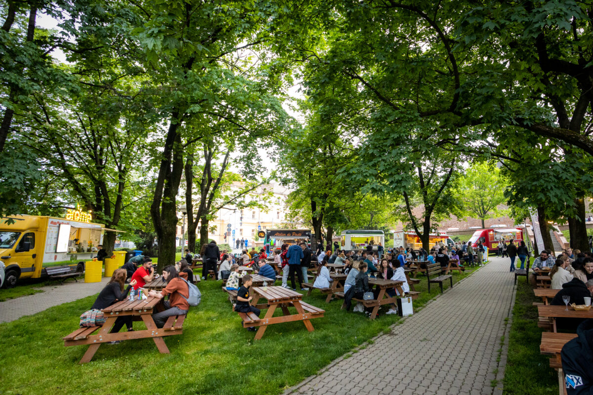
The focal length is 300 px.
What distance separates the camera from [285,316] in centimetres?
627

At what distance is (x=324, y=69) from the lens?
27.8ft

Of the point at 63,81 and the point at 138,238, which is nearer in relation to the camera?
the point at 63,81

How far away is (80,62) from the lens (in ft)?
31.5

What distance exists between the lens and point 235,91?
392 inches

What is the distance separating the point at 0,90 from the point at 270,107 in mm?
7692

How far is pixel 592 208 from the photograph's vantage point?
1293cm

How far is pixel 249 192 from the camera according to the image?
24.9 metres

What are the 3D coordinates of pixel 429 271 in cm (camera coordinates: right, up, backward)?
(547, -304, -1248)

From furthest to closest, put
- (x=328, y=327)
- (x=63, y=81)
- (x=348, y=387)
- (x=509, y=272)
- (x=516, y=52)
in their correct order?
(x=509, y=272), (x=63, y=81), (x=328, y=327), (x=516, y=52), (x=348, y=387)

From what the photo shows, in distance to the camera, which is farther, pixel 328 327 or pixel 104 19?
pixel 104 19

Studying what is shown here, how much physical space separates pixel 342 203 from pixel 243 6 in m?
14.4

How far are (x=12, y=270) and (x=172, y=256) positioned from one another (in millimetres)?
7854

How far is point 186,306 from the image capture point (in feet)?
19.8

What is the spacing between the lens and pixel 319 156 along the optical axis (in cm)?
1086

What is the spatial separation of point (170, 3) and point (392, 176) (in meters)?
4.78

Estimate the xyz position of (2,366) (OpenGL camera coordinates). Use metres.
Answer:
(-4.67, -2.69, -4.83)

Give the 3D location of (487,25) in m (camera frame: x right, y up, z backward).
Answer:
(2.62, 2.36, -4.16)

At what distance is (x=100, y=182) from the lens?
18938 millimetres

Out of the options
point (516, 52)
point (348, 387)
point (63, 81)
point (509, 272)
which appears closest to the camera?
point (348, 387)

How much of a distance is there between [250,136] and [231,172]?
14.0 m

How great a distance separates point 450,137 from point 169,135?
29.5ft

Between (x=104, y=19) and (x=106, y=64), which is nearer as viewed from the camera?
(x=104, y=19)
